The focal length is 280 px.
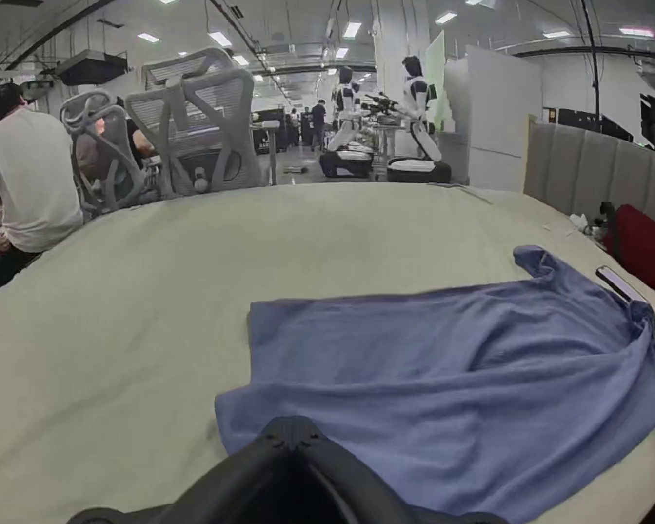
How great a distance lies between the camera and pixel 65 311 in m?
0.325

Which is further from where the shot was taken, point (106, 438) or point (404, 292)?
point (404, 292)

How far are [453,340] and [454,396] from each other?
7.7cm

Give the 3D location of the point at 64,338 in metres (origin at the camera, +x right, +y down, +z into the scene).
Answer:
(-0.376, 0.097, 0.265)

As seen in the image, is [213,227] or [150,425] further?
[213,227]

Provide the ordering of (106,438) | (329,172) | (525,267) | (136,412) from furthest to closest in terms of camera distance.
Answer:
(329,172), (525,267), (136,412), (106,438)

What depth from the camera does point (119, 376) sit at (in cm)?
22.1

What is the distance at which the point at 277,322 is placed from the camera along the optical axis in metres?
0.306

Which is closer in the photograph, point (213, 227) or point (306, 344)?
point (306, 344)

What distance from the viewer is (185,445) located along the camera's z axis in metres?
0.165

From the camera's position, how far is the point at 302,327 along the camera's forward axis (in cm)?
30.0

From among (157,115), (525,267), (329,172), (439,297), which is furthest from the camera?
(329,172)

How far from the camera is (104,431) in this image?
0.160 m

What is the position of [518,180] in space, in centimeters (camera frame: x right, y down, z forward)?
(229.2, -103.5, 279.4)

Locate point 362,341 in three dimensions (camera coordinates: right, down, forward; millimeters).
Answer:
(37, 81, 278)

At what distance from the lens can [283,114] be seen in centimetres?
595.4

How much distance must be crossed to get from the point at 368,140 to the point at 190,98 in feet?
11.991

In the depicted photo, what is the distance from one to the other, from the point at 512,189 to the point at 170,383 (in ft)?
12.130

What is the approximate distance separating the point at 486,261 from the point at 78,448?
0.630 m

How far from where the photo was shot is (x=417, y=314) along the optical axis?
31.4 cm

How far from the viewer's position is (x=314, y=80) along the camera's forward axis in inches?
231.28

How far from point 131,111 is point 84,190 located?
74.2 cm

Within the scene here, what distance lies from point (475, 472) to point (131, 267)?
611mm
